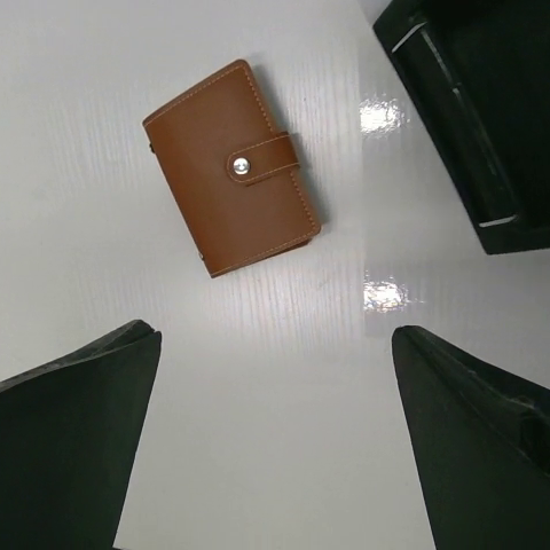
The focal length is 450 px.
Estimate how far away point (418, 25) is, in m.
0.196
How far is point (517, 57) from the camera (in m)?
0.214
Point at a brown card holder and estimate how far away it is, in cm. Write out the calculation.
Location: (228, 163)
Edge pixels: (195, 86), (272, 255)
Size in the image = sqrt((272 - 195)^2 + (255 - 86)^2) = 186 px
True size: about 10.8 cm
Distance = focal length * true size / size in the image = 450 * 10.8 / 186 = 26.1 cm
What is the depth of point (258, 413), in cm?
32.4
